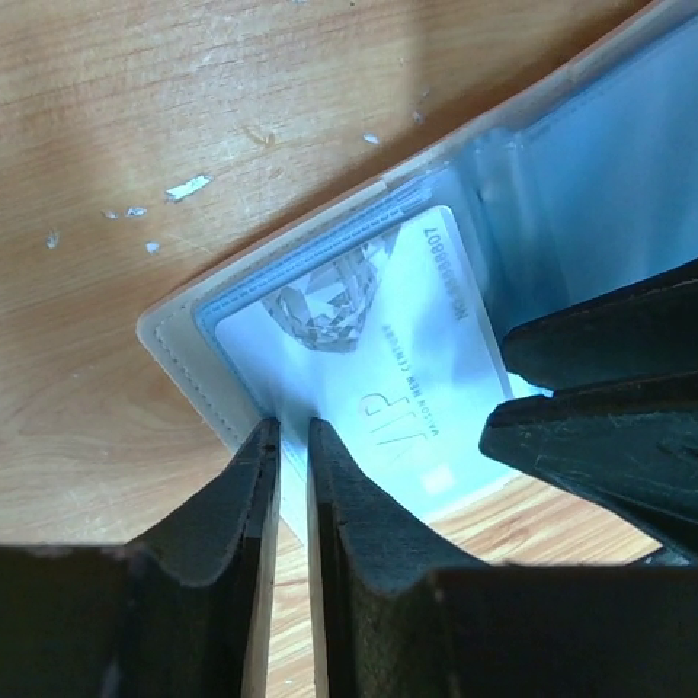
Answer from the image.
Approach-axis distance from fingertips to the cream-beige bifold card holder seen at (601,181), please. The cream-beige bifold card holder seen at (601,181) is 4.0 centimetres ahead.
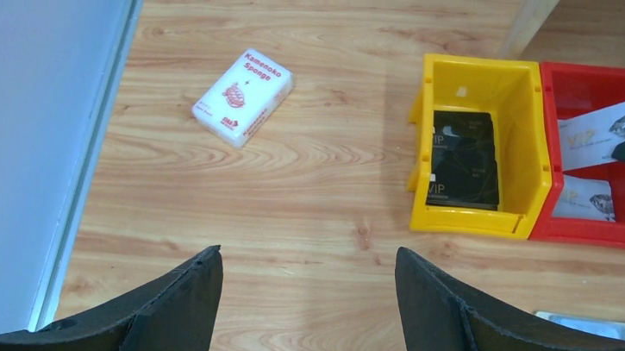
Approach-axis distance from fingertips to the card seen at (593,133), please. The card seen at (593,133) is 20.4 centimetres ahead.
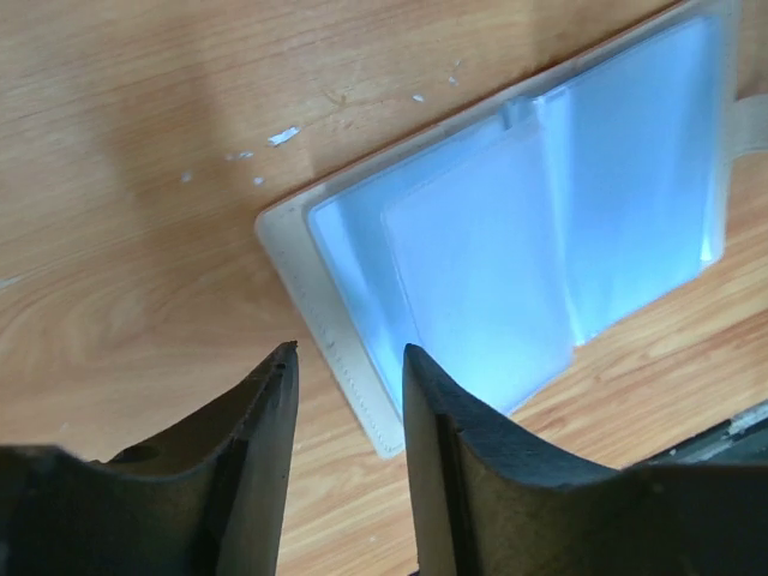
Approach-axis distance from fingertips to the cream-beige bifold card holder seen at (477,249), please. The cream-beige bifold card holder seen at (477,249) is 3.2 centimetres ahead.
